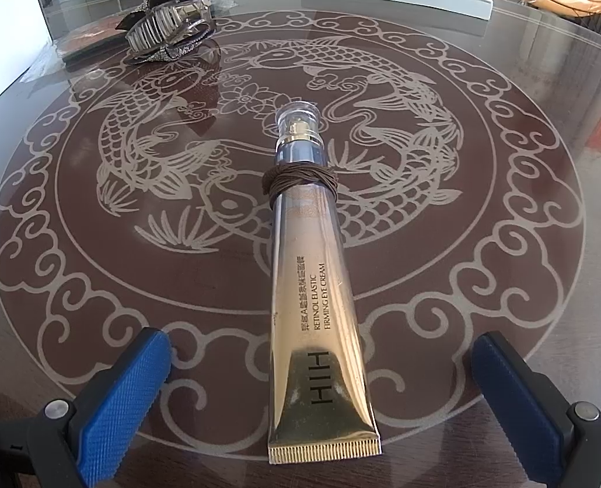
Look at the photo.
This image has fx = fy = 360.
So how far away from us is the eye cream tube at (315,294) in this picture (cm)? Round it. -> Close to 10 centimeters.
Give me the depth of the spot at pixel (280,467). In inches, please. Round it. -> Maybe 4 inches.
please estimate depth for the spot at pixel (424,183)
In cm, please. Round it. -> It's roughly 15 centimeters from the lens.
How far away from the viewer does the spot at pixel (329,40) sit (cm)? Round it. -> It's 24 centimeters away.
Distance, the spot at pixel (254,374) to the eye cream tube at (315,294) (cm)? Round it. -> Estimated: 4 centimeters.
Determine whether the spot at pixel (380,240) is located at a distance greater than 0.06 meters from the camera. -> yes
